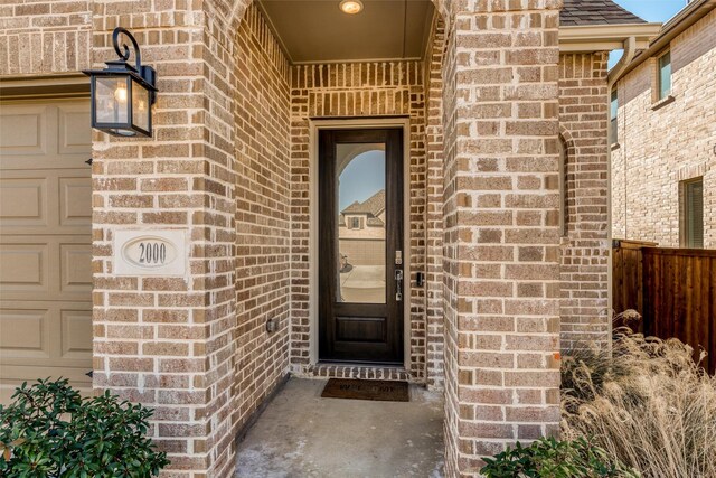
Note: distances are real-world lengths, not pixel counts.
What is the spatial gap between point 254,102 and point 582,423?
307 centimetres

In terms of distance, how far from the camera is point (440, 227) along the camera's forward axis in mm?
3553

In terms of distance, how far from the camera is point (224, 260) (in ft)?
6.64

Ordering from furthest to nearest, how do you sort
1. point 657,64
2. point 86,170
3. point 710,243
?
point 657,64 > point 710,243 > point 86,170

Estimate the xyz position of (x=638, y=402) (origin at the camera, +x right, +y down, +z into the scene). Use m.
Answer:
(1.64, 0.95, 2.25)

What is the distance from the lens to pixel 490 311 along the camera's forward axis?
1780 mm

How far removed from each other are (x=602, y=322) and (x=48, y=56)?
499cm

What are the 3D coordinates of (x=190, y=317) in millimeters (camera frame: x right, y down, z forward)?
(-793, 371, 1826)

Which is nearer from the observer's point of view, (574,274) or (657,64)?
(574,274)

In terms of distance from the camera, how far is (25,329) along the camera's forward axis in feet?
8.21

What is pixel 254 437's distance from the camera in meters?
2.73

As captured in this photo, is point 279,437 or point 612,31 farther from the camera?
point 612,31

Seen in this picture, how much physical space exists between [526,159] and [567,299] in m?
2.72

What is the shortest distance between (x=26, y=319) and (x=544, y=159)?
10.6ft

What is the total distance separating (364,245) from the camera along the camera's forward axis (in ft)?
13.3

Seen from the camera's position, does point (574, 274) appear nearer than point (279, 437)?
No

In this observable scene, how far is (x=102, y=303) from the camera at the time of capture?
1.88 m

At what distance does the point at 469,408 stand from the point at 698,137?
6241mm

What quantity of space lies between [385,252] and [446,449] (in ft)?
6.94

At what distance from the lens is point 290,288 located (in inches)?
156

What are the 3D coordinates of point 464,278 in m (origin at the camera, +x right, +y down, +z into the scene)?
(0.49, 0.18, 1.78)

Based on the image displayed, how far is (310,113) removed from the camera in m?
3.95

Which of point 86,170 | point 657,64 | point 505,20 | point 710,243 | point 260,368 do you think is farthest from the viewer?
point 657,64
